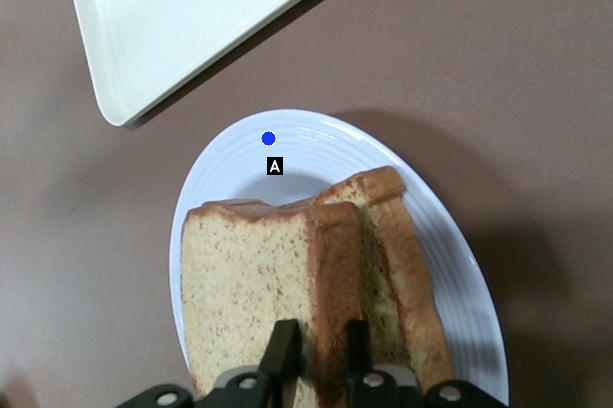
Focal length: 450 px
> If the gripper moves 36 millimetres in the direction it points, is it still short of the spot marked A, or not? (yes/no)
yes
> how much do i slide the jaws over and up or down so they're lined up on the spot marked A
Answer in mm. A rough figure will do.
The move is 30 millimetres left and 73 millimetres up.
